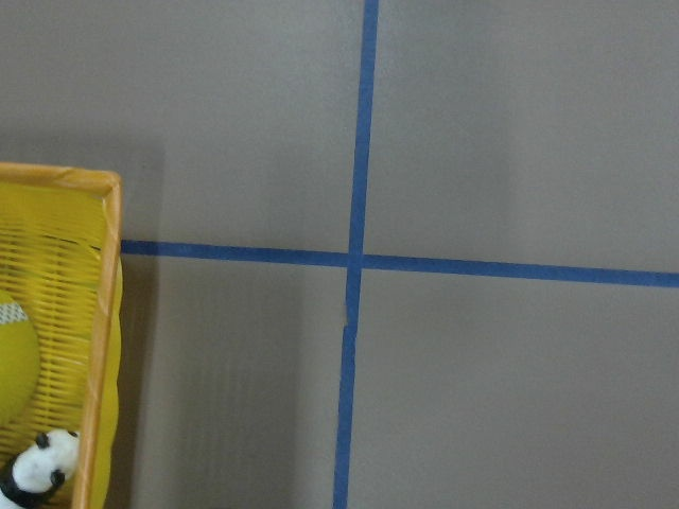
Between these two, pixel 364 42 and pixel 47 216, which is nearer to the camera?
pixel 47 216

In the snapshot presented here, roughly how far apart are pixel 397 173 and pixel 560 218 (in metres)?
0.118

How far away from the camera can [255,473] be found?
13.33 inches

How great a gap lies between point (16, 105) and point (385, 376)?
13.09 inches

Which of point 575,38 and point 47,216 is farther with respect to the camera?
point 575,38

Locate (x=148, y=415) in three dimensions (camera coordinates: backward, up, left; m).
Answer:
(-0.342, -0.113, 0.134)

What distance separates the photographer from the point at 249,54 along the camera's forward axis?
355mm

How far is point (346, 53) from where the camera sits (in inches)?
13.88

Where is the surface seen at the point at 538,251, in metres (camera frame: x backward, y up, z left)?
(-0.342, 0.001, -0.138)

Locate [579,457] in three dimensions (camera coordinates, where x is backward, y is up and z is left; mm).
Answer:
(-334, -140, -163)

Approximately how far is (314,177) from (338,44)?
0.323ft

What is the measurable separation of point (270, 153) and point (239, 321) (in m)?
0.122

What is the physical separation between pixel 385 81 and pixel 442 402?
0.753ft

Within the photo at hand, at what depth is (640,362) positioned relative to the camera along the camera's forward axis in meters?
0.336

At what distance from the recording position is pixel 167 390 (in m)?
0.343

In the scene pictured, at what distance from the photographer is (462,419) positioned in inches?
13.28

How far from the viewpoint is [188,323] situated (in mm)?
345

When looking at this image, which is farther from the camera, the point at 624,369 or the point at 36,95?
the point at 36,95

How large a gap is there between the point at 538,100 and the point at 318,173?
0.537 feet

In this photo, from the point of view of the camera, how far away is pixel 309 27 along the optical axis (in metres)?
0.354

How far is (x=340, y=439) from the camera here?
0.339m
